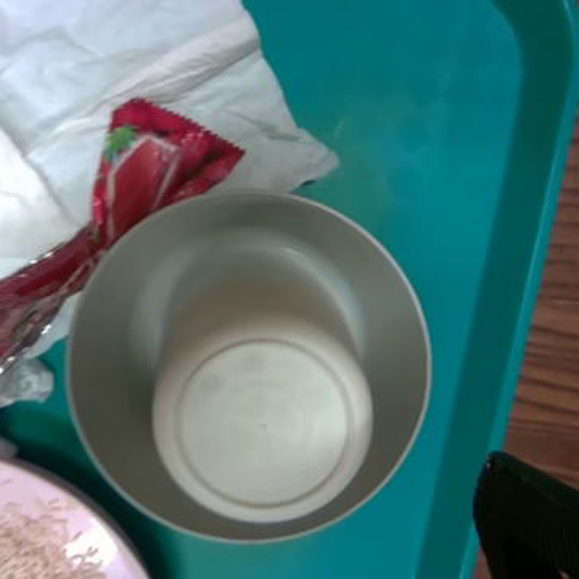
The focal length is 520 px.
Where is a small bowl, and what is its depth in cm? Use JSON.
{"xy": [248, 280], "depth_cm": 16.8}
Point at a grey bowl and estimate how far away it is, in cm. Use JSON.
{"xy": [158, 258], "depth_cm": 18.8}
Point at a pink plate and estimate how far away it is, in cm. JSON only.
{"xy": [15, 484], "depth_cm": 22.6}
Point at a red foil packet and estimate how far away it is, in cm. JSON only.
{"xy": [169, 160], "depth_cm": 19.6}
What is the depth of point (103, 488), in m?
0.230
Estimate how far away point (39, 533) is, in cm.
22.7
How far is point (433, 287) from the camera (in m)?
0.214
